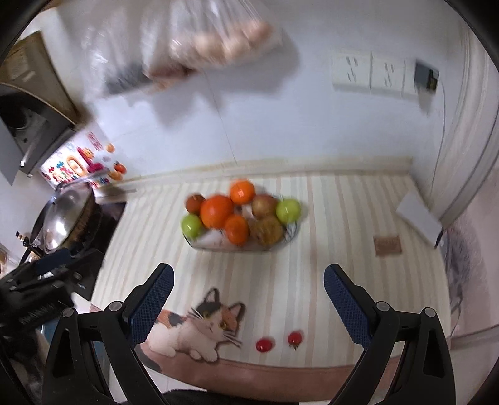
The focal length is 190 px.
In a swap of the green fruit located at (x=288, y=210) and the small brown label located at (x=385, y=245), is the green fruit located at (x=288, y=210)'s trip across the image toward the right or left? right
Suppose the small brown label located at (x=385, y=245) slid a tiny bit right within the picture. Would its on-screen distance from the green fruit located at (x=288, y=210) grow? yes
